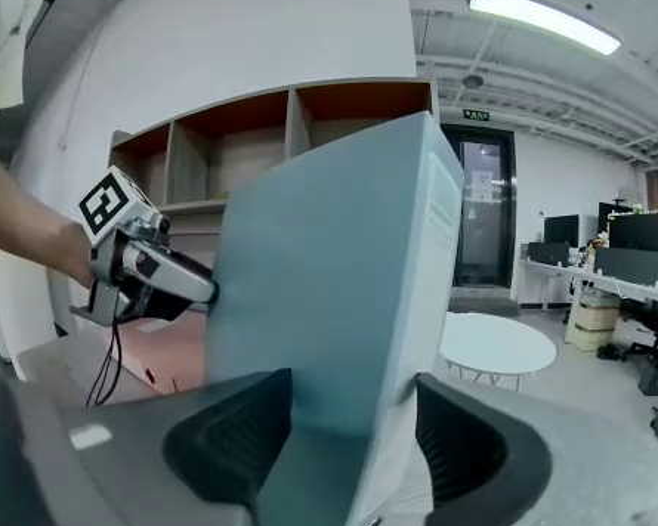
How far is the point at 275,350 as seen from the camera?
112mm

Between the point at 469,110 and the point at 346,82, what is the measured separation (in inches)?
102.94

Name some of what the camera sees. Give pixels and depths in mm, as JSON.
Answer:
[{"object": "blue flat box", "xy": [324, 293], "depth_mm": 98}]

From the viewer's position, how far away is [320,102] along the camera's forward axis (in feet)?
1.287

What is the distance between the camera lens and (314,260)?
103mm

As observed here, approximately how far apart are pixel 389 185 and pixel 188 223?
64.6 centimetres

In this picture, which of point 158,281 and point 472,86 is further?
point 472,86

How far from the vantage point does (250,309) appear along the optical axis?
0.427 ft

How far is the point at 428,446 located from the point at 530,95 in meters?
3.490

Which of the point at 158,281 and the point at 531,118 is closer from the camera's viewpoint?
the point at 158,281

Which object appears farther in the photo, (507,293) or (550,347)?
(507,293)

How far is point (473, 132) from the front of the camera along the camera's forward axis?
8.376 feet

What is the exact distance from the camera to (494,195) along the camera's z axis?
260.4 cm

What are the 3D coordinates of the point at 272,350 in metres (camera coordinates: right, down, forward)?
(-0.031, 0.047, 0.114)

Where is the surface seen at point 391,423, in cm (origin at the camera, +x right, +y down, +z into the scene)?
(2.5, 6.7, 7.8)

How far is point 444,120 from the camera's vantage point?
2.512 metres

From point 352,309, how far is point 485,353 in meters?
0.670

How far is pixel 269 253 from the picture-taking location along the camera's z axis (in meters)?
0.124
